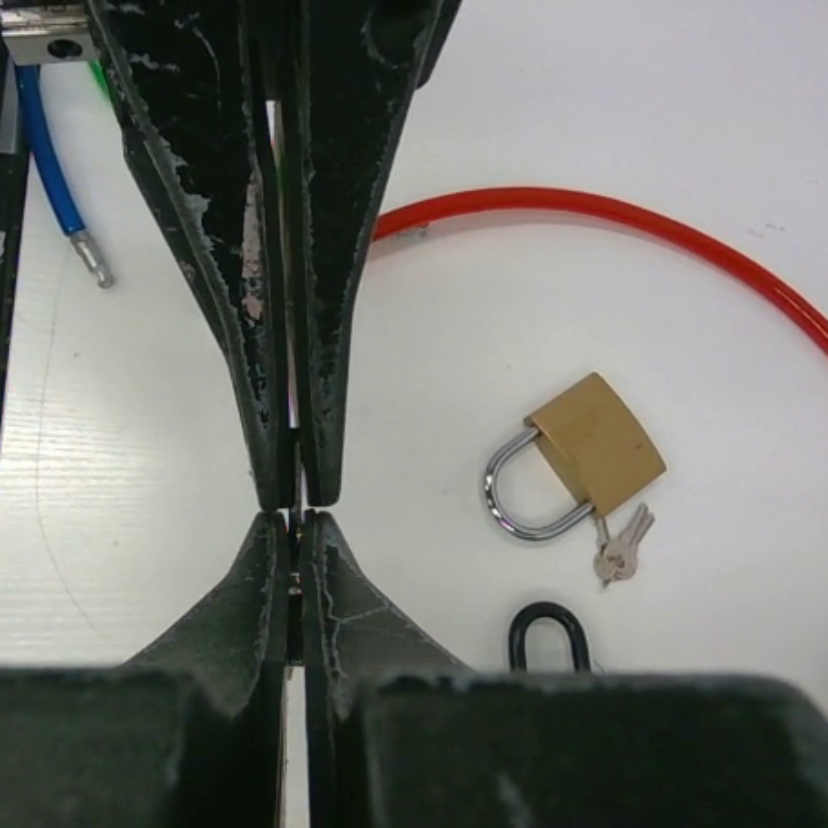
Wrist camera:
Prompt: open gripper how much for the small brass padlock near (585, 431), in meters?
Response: 0.06 m

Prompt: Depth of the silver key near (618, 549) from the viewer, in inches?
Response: 17 in

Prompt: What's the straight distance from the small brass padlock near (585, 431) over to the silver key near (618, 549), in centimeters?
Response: 7 cm

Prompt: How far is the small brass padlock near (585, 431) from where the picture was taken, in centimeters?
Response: 42 cm

